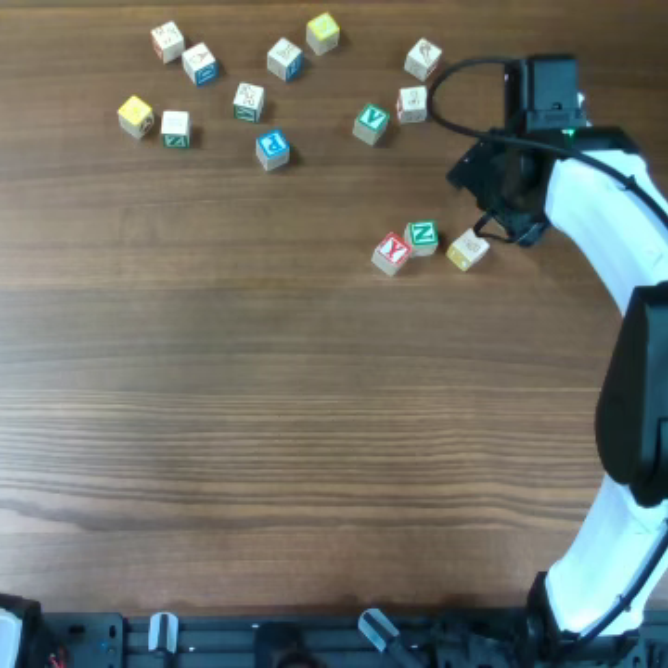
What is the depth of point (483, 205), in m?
0.84
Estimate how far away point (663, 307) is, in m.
0.48
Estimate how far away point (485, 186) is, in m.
0.84
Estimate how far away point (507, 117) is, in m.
0.75
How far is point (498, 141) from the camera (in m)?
0.83
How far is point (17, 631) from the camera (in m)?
0.68
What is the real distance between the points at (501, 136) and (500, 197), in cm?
7.5
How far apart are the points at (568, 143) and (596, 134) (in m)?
0.03
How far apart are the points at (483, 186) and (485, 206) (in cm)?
2.1
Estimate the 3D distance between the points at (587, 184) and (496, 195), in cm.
20.4
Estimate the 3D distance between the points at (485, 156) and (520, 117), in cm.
10.3
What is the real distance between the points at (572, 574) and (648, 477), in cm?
18.1
